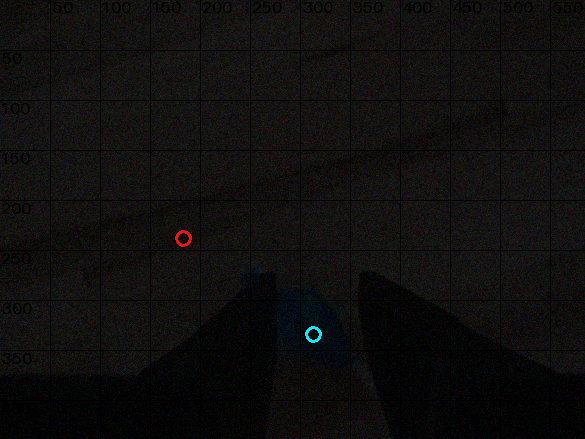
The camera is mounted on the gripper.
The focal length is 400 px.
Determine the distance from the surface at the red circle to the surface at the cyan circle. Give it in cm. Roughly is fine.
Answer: about 5 cm
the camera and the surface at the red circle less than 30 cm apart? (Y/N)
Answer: Y
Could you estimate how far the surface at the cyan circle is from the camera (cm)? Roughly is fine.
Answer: about 12 cm
